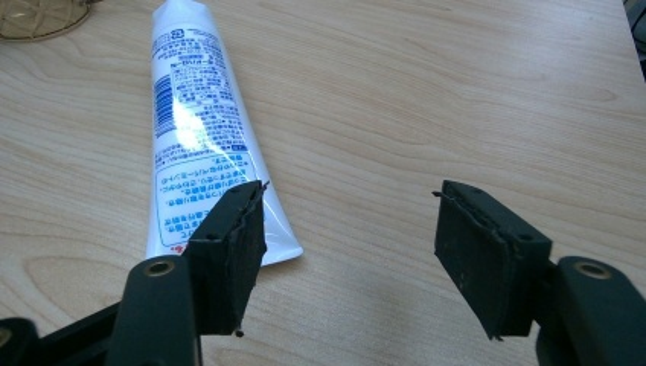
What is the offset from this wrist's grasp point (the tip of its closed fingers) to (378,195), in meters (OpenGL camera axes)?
(0.018, 0.000, -0.048)

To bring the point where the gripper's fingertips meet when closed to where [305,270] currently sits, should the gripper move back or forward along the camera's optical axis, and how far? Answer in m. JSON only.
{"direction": "forward", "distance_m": 0.026}

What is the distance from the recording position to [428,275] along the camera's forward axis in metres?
0.139

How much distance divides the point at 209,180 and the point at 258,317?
5.8 cm

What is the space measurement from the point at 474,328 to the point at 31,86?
26.5 cm

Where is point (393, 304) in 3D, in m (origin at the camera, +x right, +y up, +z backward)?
(0.028, -0.048, -0.131)

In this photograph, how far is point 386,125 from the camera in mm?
187

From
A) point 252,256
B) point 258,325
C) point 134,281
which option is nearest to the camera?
point 134,281

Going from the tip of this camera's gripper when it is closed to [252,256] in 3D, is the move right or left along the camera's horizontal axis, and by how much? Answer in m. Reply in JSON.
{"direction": "left", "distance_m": 0.027}

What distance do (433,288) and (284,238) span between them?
2.54 inches

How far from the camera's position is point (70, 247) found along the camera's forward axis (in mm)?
139

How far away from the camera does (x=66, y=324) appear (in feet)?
0.402

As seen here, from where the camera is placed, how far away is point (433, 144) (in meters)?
0.181

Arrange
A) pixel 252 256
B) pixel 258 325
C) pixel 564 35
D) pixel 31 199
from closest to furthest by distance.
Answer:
pixel 252 256 < pixel 258 325 < pixel 31 199 < pixel 564 35

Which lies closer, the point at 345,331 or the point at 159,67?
the point at 345,331

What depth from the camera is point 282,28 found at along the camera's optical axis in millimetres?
239

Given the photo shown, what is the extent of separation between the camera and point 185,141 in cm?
14.0

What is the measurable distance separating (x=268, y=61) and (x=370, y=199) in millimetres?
119

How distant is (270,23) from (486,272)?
9.03 inches

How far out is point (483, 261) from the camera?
0.075m

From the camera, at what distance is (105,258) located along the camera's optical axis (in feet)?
0.450

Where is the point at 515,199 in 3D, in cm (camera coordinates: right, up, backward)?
(9.5, -0.8, -16.3)

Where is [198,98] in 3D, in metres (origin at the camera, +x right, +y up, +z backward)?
(-0.056, 0.038, -0.149)

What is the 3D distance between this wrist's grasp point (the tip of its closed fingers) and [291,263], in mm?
44

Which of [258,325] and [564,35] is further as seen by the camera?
[564,35]

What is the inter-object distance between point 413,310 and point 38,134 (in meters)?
0.205
